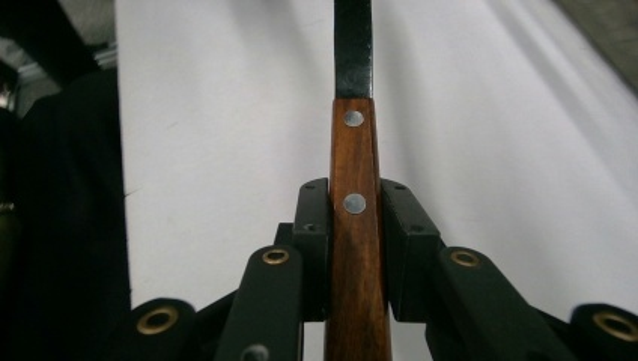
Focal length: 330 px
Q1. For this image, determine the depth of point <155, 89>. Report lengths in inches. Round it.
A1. 8

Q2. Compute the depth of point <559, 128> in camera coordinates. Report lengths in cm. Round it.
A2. 16

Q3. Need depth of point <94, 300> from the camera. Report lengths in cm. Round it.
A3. 22

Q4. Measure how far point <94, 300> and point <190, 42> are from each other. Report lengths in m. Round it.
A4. 0.18

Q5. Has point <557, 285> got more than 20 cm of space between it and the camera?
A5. no

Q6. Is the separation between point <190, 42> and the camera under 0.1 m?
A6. no

